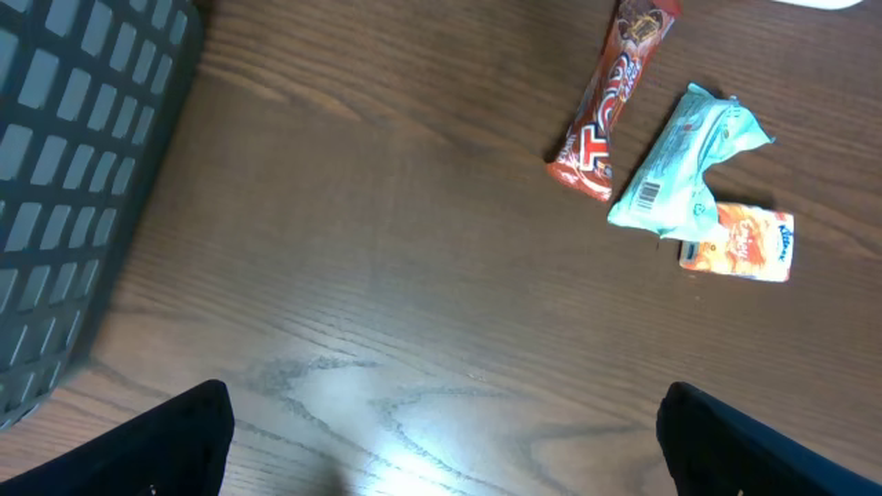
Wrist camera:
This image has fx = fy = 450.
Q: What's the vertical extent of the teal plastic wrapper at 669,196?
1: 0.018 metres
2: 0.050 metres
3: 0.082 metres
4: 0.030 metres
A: 2
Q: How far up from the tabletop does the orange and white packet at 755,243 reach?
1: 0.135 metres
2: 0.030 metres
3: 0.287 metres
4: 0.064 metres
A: 2
